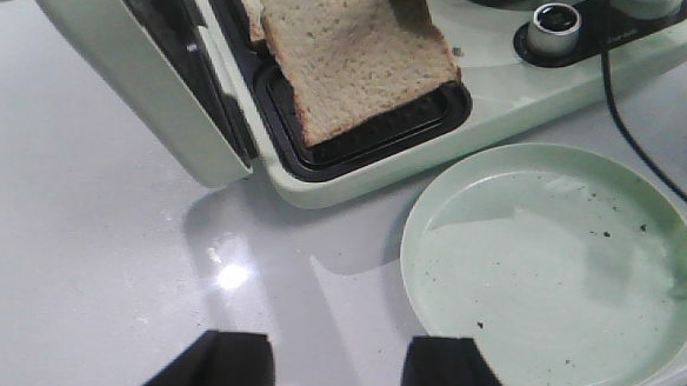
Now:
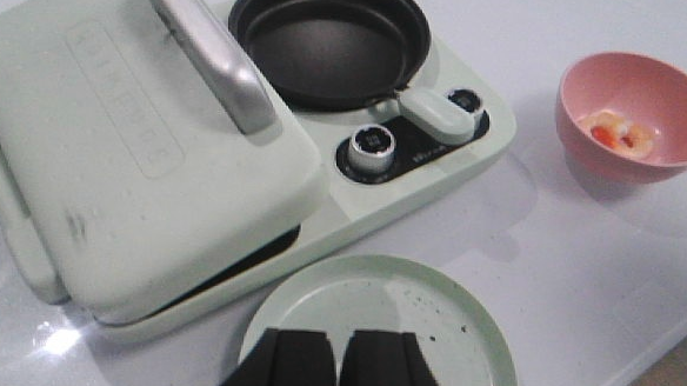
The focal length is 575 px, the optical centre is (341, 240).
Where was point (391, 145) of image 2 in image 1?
[576, 23]
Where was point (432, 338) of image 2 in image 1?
[606, 234]
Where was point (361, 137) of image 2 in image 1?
[544, 15]
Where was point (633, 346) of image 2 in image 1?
out of view
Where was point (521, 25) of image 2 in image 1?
out of view
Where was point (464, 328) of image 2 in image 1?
[643, 228]
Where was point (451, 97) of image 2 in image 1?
out of view
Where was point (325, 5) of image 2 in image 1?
out of view
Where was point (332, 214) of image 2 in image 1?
[505, 97]
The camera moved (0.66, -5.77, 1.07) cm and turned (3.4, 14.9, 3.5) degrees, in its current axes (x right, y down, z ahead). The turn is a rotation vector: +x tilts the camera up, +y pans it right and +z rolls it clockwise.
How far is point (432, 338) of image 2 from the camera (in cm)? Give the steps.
Match in image 1: (606, 234)
Lens distortion: small
With the camera's turn undone = (606, 234) rotated by (-3.4, -14.9, -3.5) degrees = (441, 257)
Parallax in y = 257 - 338 = -81 px
Pixels from centre = 257 - 240 = 17 px
Depth = (focal length * move down - pixels from centre * move ahead) / parallax = (575 * (-5.77) - 17 * 1.07) / (-81) = (-3317.75 - 18.19) / (-81) = -3335.94 / (-81) = 41.2 cm
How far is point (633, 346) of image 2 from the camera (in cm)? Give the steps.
Match in image 1: out of view, so can't triangulate
Estimated depth ≈ 42.6 cm
